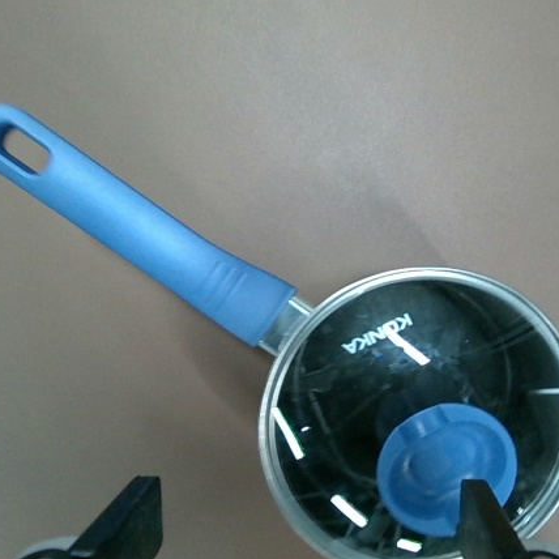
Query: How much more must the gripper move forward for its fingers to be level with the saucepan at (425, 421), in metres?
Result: Approx. 0.053 m
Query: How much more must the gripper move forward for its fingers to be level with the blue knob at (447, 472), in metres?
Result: Approx. 0.055 m
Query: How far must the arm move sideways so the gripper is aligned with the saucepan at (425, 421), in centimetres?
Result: 4.5 cm to the right
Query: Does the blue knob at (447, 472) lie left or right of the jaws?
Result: Right
